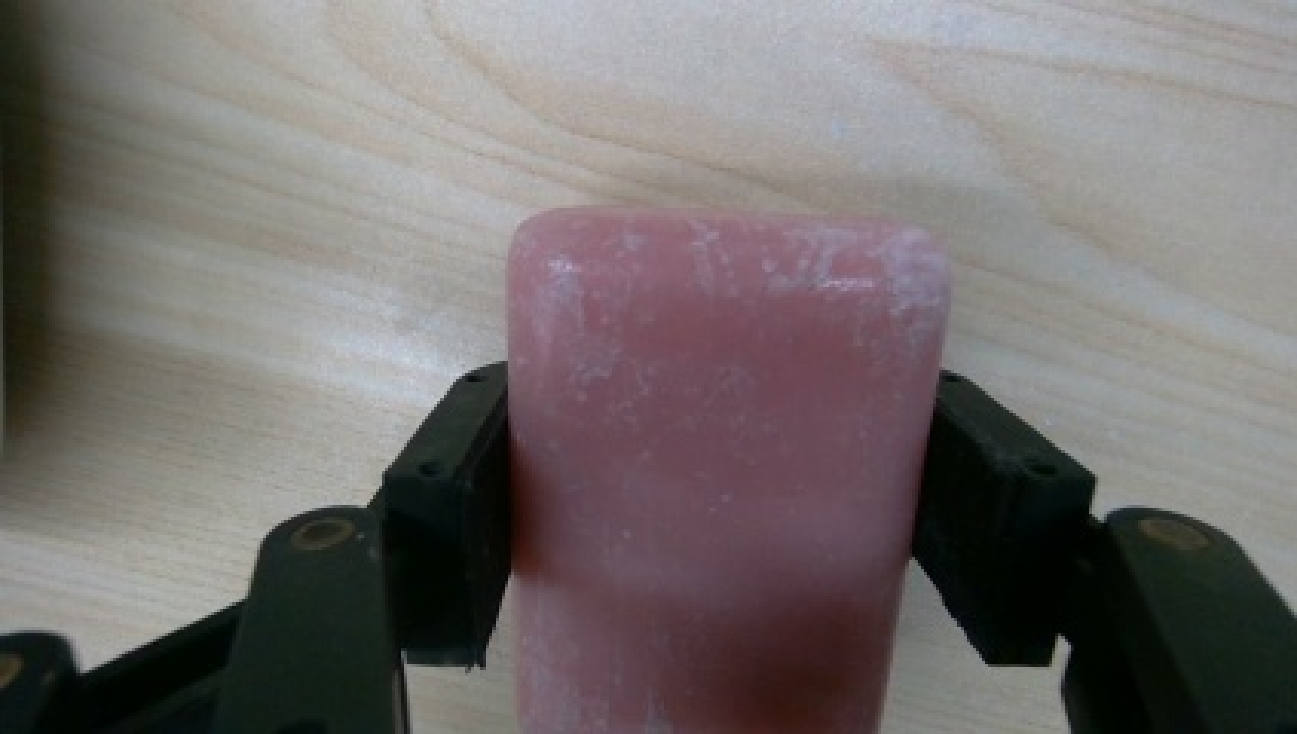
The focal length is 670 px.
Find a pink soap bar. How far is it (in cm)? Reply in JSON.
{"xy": [726, 334], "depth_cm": 6.4}
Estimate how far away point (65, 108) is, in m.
0.102
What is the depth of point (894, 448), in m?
0.069
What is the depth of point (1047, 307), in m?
0.103
